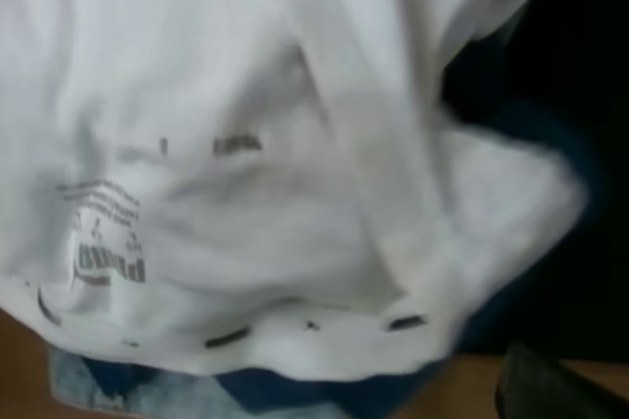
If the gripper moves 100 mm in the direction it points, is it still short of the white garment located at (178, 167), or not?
no
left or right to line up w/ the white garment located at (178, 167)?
With the gripper as reference, the white garment located at (178, 167) sits to the left.
